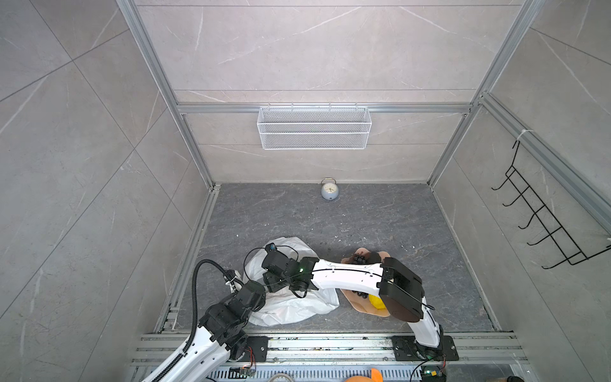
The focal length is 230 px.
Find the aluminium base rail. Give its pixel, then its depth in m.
(268, 358), 0.738 m
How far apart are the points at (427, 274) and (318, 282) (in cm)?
56.2
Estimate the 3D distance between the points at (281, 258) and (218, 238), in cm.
49.6
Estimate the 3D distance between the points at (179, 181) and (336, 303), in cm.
81.4
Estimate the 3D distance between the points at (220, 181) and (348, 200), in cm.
69.4
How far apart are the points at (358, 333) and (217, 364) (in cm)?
44.6
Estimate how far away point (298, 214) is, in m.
1.100
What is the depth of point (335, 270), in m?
0.566
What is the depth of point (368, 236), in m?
1.024
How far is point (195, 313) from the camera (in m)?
0.554
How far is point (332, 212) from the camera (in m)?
1.113
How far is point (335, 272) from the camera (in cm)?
56.3
